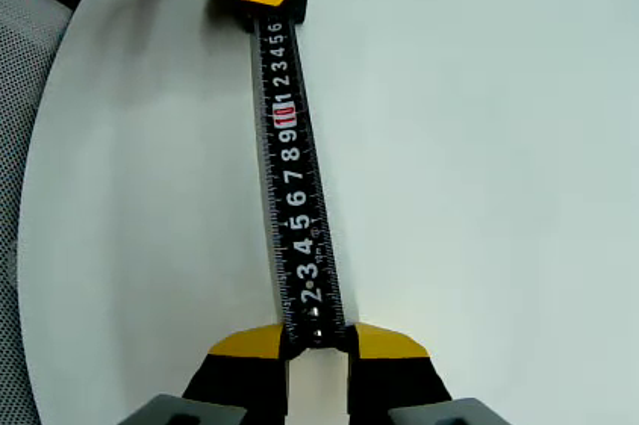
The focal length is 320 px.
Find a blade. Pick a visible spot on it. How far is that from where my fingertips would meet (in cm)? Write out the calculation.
Where the fingertips would meet: at (328, 312), depth ~ 12.5 cm
Blade: at (291, 189), depth ~ 12.3 cm
Ahead = object depth - fingertip depth = 12.3 - 12.5 = -0.2 cm
Right of the fingertips ~ -1.5 cm
Down from the fingertips ~ -5.3 cm
Straight-line distance = sqrt(ahead**2 + right**2 + down**2) = sqrt((-0.2)**2 + (-1.5)**2 + (-5.3)**2) = 5.5 cm
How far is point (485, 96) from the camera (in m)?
0.160
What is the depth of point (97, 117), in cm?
16.5
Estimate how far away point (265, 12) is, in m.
0.156
